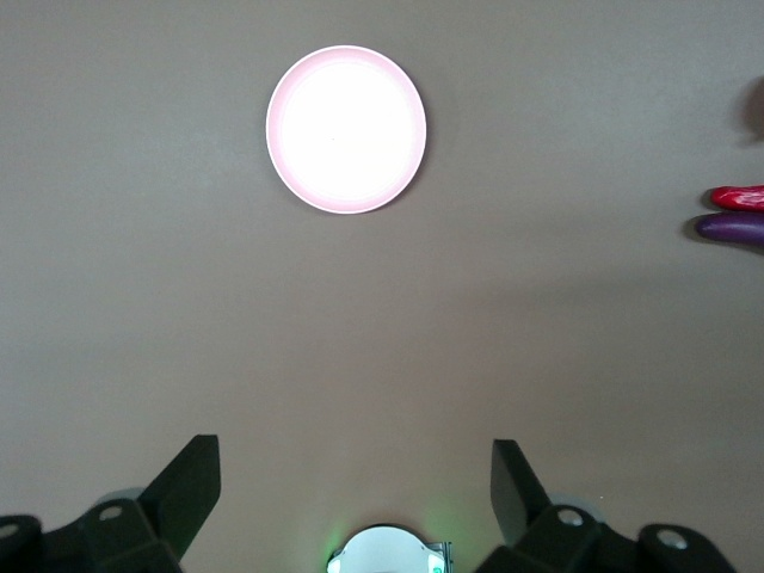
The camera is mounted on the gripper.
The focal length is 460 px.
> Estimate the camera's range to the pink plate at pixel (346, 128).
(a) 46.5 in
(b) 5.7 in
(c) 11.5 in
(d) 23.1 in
(d) 23.1 in
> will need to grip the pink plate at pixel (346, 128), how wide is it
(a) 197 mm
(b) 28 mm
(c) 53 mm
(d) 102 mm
(a) 197 mm
